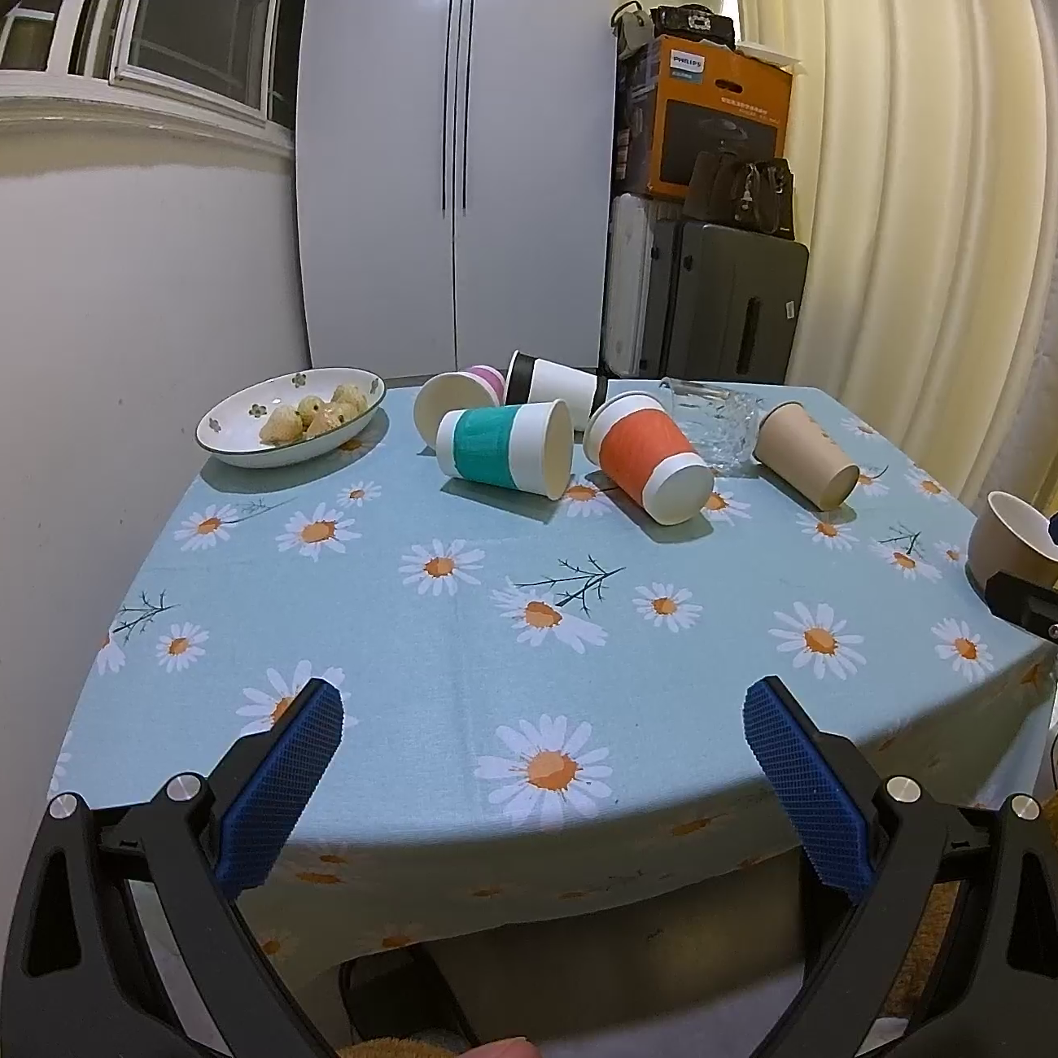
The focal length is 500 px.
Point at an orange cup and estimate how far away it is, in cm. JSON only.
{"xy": [649, 465], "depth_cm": 34.1}
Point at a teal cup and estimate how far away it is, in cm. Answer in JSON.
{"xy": [504, 448], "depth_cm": 35.1}
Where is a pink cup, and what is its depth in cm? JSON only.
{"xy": [457, 395], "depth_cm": 40.3}
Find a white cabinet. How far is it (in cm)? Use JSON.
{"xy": [455, 188], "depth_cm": 123.8}
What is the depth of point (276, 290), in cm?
116.7
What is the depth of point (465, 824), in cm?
19.0
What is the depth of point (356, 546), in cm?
33.2
